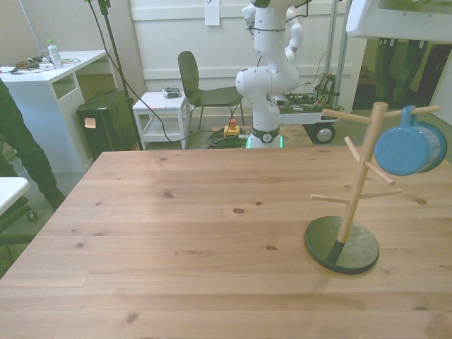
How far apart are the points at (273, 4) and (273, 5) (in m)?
0.005
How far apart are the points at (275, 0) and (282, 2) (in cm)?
2.7
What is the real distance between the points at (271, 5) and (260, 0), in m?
0.047
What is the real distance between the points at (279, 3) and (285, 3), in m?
0.024
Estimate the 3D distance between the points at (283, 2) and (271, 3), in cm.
3.8
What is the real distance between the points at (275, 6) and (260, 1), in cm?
6.1
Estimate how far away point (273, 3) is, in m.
0.818
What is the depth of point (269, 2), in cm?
81.2
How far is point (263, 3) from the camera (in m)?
0.813
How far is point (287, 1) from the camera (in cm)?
82.3
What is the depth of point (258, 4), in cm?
81.6
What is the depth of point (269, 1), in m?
0.809
